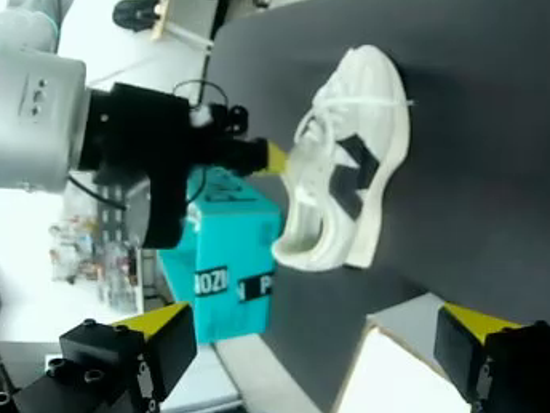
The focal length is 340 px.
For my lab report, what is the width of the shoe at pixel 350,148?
Something like 119 millimetres.

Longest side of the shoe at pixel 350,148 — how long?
That's around 275 millimetres.

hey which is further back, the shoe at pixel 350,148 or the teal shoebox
The teal shoebox lies farther out.

